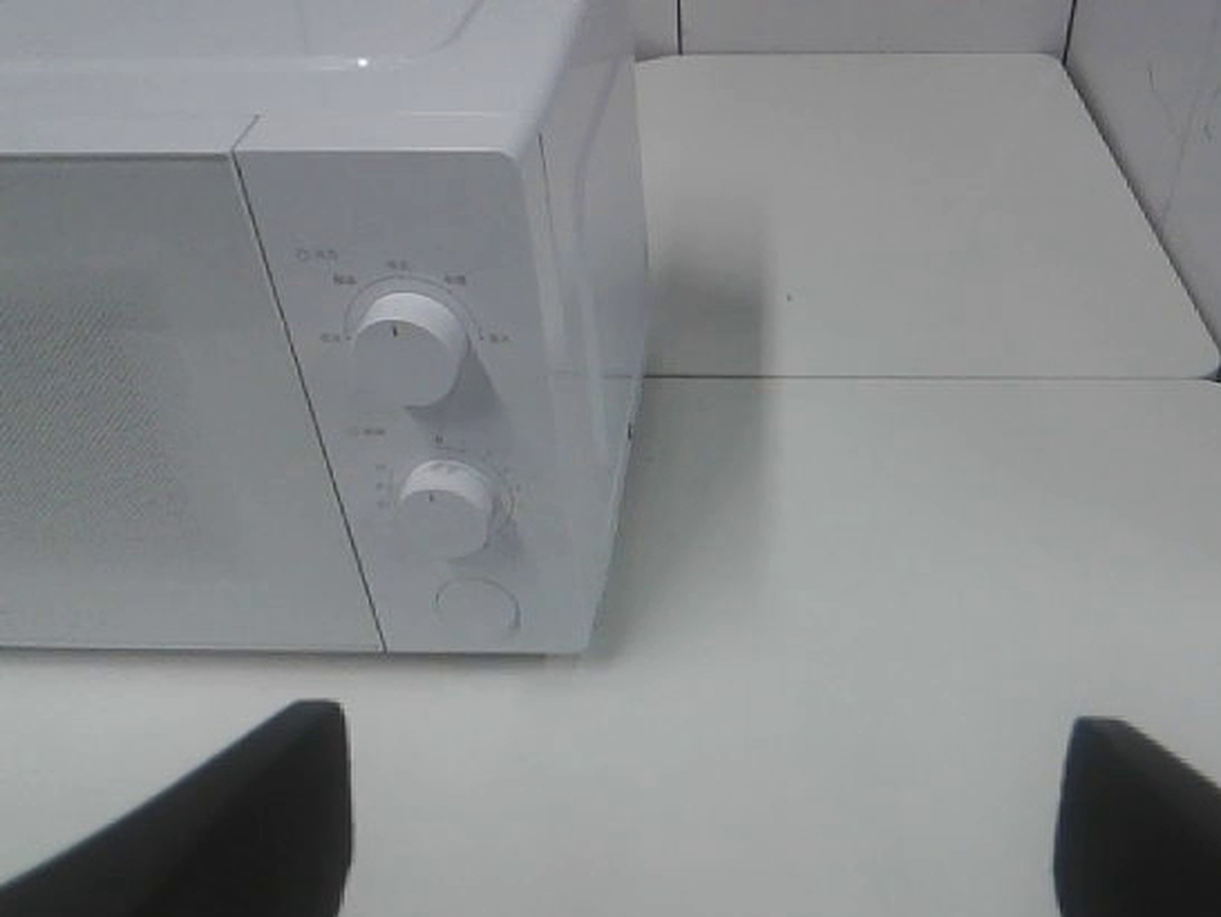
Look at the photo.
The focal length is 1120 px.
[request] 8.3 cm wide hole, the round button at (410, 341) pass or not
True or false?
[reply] true
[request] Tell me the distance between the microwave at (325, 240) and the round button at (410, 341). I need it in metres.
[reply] 0.042 m
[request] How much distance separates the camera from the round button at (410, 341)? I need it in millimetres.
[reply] 379 mm
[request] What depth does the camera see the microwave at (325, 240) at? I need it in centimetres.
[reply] 37.3 cm
